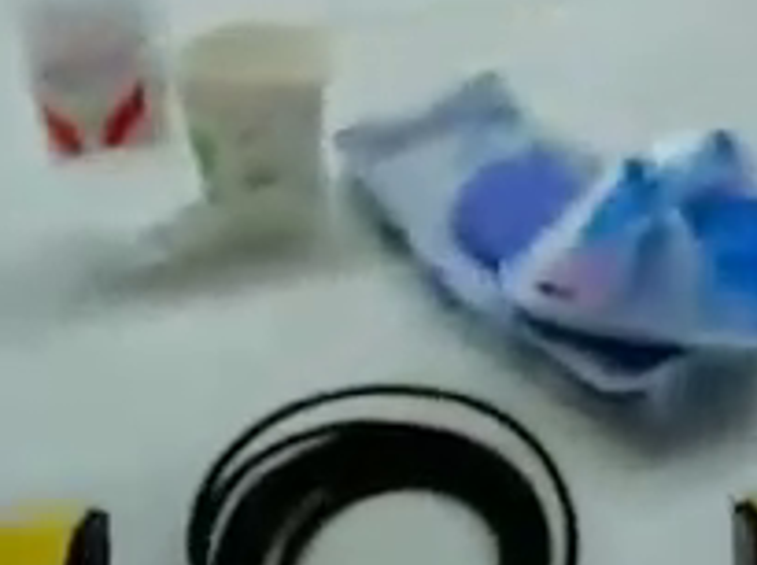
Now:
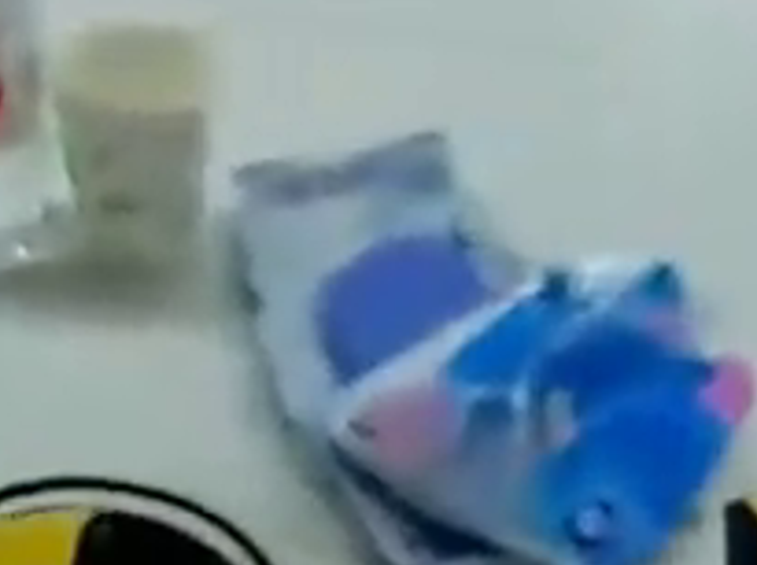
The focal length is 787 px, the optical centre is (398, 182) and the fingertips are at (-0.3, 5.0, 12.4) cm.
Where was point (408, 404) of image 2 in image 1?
[574, 264]
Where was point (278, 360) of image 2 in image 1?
[441, 269]
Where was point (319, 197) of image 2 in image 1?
[416, 144]
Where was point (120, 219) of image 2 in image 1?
[260, 193]
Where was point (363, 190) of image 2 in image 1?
[451, 130]
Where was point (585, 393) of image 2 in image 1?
[698, 232]
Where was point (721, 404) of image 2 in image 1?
out of view
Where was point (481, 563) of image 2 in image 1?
[674, 365]
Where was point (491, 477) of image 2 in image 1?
[663, 296]
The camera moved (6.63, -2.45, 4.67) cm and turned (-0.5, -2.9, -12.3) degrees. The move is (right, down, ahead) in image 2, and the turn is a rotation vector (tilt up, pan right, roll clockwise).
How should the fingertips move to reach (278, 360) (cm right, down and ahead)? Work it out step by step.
In image 1: (441, 269)
Lens distortion: small
Without the rotation = (441, 269) rotated by (0.5, 2.9, 12.3) degrees = (462, 274)
Parallax in x = 462 - 278 = 184 px
Pixels from centre = 462 - 398 = 64 px
Depth = (focal length * move right - pixels from centre * move ahead) / parallax = (787 * 6.63 - 64 * 4.67) / 184 = (5217.81 - 298.88) / 184 = 4918.93 / 184 = 26.7 cm
Right of the camera ~ -4.2 cm
Down from the camera ~ 6.2 cm
From the fingertips = (right, down, depth) - fingertips = (-4.2, 6.2, 26.7) - (-0.3, 5.0, 12.4) = (-3.9, 1.2, 14.3) cm
Between the fingers? no
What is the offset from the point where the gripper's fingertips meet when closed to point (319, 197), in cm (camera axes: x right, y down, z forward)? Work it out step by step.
In image 1: (416, 144)
Lens distortion: small
Without the rotation = (416, 144) rotated by (0.5, 2.9, 12.3) degrees = (464, 146)
Parallax in x = 464 - 319 = 145 px
Pixels from centre = 464 - 398 = 66 px
Depth = (focal length * move right - pixels from centre * move ahead) / parallax = (787 * 6.63 - 66 * 4.67) / 145 = (5217.81 - 308.22) / 145 = 4909.59 / 145 = 33.9 cm
Right of the camera = (x - centre x) * depth / focal length = (319 - 398) * 33.9 / 787 = -3.4 cm
Down from the camera = (y - centre y) * depth / focal length = (197 - 182) * 33.9 / 787 = 0.6 cm
From the fingertips = (right, down, depth) - fingertips = (-3.4, 0.6, 33.9) - (-0.3, 5.0, 12.4) = (-3.1, -4.4, 21.5) cm
Between the fingers? no
